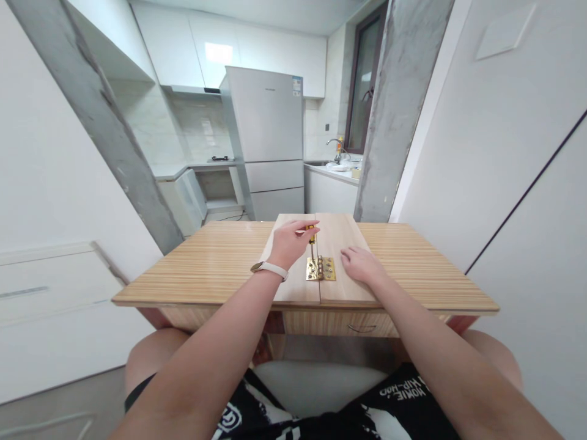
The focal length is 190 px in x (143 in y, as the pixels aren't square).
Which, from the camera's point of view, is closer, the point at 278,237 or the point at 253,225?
the point at 278,237

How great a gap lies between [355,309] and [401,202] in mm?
664

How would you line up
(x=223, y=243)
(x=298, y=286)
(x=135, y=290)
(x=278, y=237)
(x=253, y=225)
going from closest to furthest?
(x=278, y=237) → (x=298, y=286) → (x=135, y=290) → (x=223, y=243) → (x=253, y=225)

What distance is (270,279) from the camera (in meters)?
0.35

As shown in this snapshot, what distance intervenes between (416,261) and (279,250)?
0.44m

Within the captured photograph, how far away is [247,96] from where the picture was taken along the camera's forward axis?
1289 millimetres

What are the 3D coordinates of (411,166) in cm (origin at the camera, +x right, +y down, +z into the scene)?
(47.5, -28.5, 73.1)

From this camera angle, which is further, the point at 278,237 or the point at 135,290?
the point at 135,290

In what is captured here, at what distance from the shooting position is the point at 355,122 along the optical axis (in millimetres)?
1991

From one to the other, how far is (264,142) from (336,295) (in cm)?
151.7

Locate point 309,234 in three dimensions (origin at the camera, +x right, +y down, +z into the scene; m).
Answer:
(0.036, 0.043, 0.424)

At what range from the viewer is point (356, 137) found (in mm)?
2130

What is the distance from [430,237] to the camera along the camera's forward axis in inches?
37.23

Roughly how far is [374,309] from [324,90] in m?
2.70

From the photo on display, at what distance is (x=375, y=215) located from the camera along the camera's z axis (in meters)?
0.97

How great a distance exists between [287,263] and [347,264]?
0.19m

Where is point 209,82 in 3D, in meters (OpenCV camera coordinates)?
(-0.765, -1.671, 1.776)

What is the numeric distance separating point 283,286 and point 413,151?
773 millimetres

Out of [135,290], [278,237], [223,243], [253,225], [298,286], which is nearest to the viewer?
[278,237]

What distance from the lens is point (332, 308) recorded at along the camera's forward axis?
0.43m

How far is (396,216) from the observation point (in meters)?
0.89

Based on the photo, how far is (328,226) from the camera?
2.448 ft
